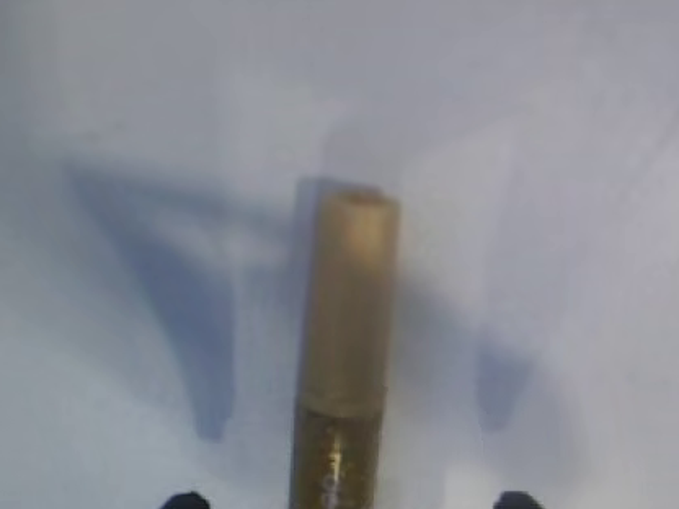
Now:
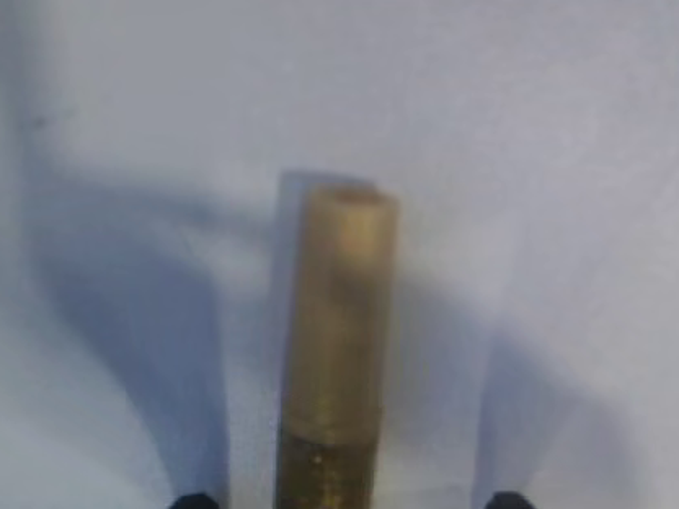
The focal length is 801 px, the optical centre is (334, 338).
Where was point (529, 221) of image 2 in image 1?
[514, 219]
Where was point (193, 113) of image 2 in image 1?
[219, 125]
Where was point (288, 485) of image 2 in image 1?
[301, 455]
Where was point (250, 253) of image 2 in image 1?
[267, 248]
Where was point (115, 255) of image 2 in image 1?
[149, 250]
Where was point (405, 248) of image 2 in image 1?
[404, 244]
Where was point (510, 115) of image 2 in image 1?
[495, 126]
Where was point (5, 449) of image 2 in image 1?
[49, 425]
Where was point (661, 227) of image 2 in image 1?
[631, 224]
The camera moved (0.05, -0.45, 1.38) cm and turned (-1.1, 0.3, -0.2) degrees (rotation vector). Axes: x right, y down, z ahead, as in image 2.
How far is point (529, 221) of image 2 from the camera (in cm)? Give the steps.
Same point in image 1: (514, 219)
Lens distortion: small
Corrected for the turn = (514, 219) rotated by (1.1, -0.3, 0.2) degrees = (511, 204)
Parallax in x = 511 - 529 = -18 px
Pixels from centre = 511 - 334 = 177 px
Depth = (focal length · move right - pixels from centre · move ahead) / parallax = (801 · 0.05 - 177 · 1.38) / (-18) = (40.05 - 244.26) / (-18) = -204.21 / (-18) = 11.3 cm
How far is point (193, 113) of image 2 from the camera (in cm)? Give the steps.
Same point in image 1: (219, 125)
Lens distortion: small
Corrected for the turn = (219, 125) rotated by (1.1, -0.3, 0.2) degrees = (215, 108)
Parallax in x = 215 - 193 = 22 px
Pixels from centre = 215 - 334 = -119 px
Depth = (focal length · move right - pixels from centre · move ahead) / parallax = (801 · 0.05 - (-119) · 1.38) / 22 = (40.05 - (-164.22)) / 22 = 204.27 / 22 = 9.3 cm
